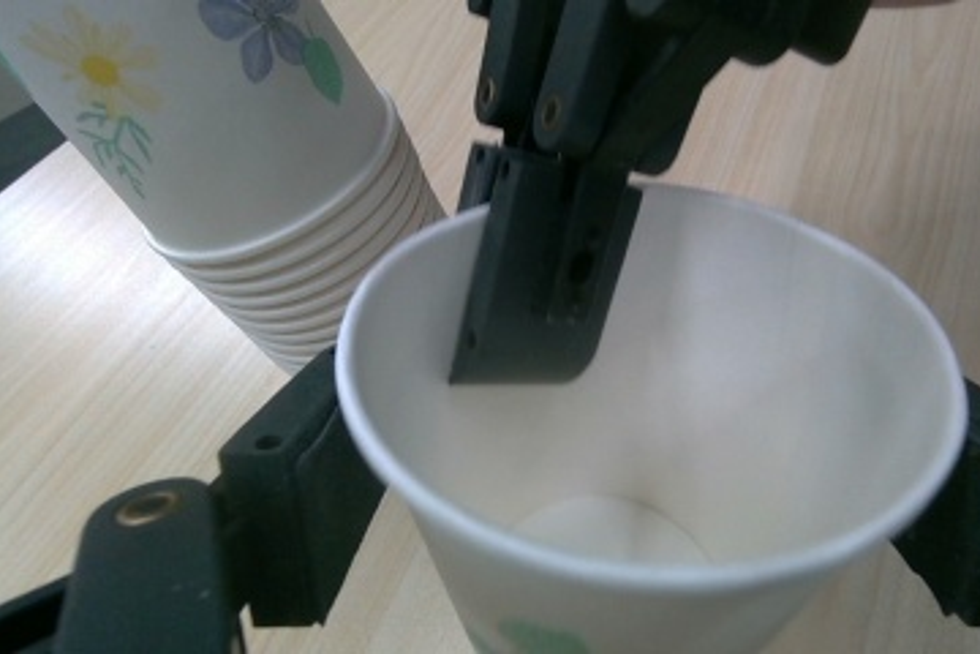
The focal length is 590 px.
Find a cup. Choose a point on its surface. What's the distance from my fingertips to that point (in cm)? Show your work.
Where the fingertips would meet: at (603, 366), depth ≈ 11.4 cm
Cup: at (736, 410), depth ≈ 9.9 cm
Ahead = object depth - fingertip depth = 9.9 - 11.4 = -1.5 cm
Right of the fingertips ≈ 2.1 cm
Down from the fingertips ≈ 0.6 cm
Distance = √(ahead² + right² + down²) = √((-1.5)² + 2.1² + 0.6²) = 2.6 cm
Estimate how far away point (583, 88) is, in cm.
7.7
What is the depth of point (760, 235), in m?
0.086
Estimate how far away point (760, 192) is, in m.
0.254
